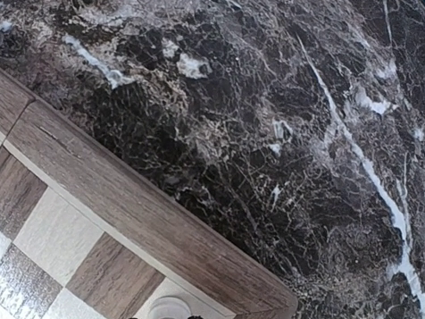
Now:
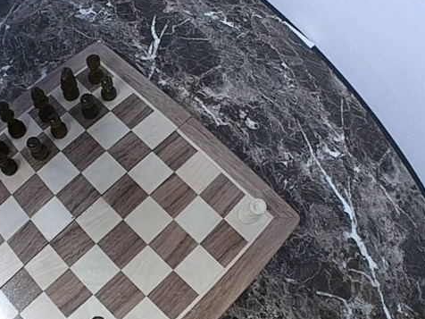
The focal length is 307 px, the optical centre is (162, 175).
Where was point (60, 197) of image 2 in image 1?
out of view
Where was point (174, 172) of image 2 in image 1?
[11, 241]
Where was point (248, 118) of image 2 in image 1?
[184, 54]
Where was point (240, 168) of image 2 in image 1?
[149, 214]
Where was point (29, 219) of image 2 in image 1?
out of view
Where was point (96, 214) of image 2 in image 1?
out of view
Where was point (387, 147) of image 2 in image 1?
out of view
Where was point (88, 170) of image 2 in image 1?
out of view
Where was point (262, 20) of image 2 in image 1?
out of view
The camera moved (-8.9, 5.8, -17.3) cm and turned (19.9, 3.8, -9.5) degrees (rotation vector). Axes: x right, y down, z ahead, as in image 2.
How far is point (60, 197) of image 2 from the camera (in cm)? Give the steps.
Match in image 1: out of view, so can't triangulate
Depth ≈ 25.8 cm
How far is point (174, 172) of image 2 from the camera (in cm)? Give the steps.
Match in image 1: (11, 241)
Lens distortion: too large to triangulate
Depth ≈ 27.2 cm
